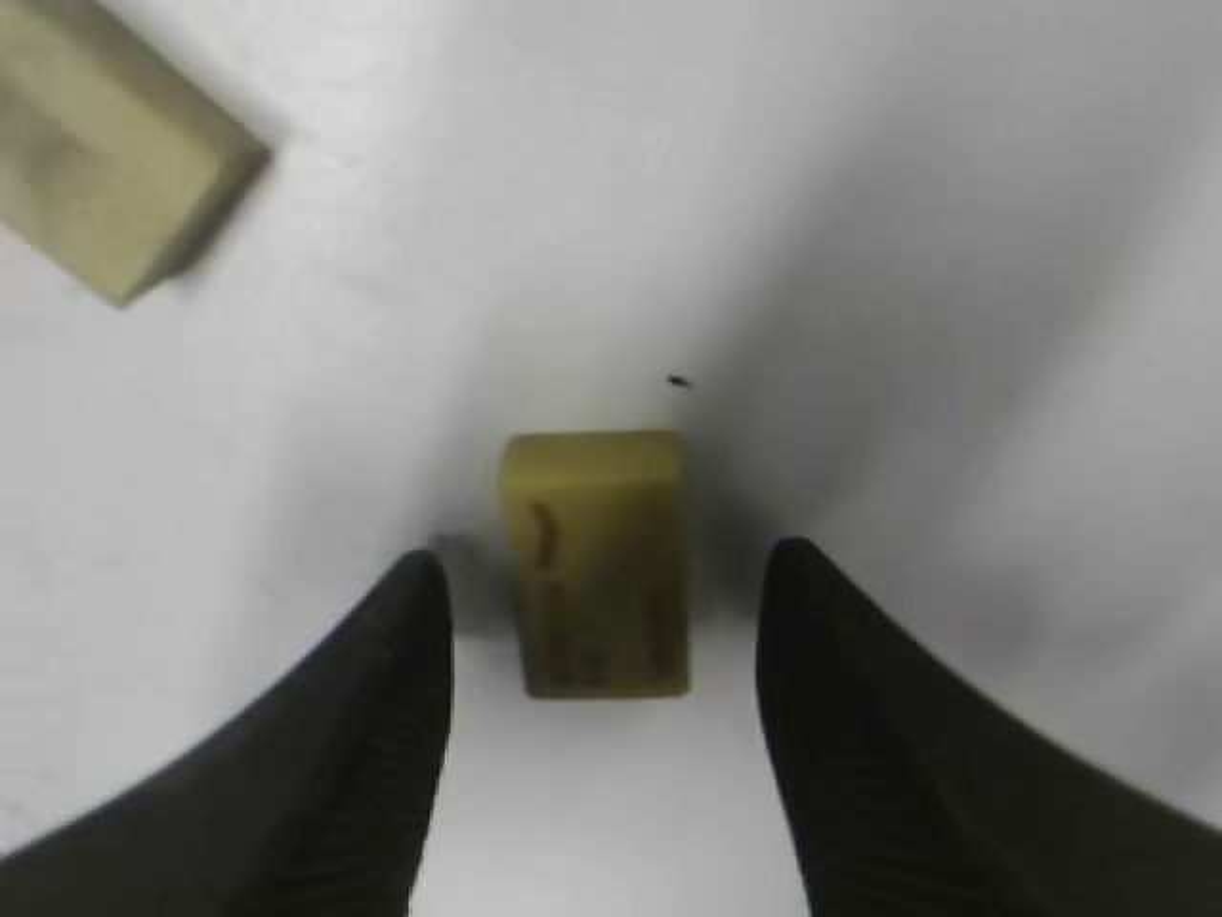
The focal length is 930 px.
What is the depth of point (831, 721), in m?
0.092
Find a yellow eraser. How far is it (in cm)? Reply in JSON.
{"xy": [121, 161], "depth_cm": 8.7}
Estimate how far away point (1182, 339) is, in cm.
10.3
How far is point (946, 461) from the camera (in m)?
0.110
